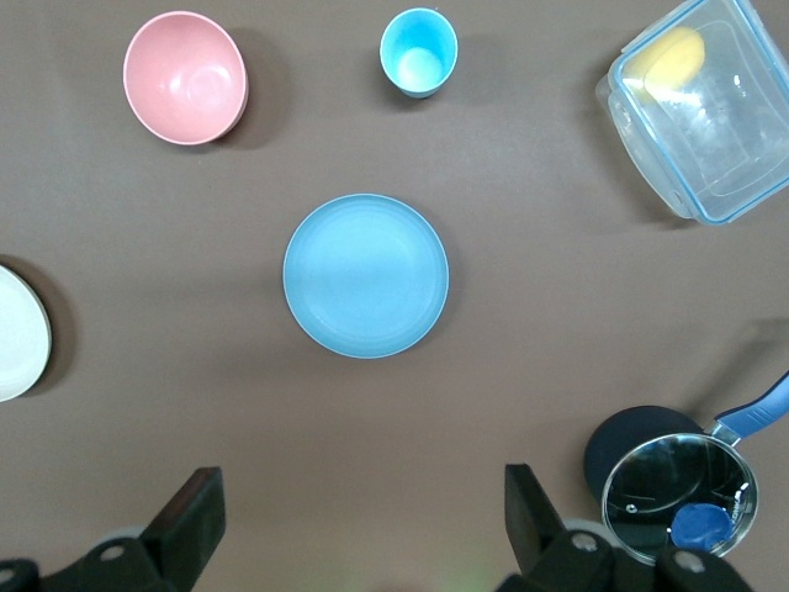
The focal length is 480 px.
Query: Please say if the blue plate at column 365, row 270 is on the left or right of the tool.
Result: left
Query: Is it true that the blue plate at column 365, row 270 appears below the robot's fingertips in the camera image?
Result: no
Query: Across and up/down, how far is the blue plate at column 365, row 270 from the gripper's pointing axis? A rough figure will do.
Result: 25 mm to the left, 43 mm up
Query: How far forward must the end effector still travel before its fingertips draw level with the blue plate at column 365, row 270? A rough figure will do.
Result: 435 mm
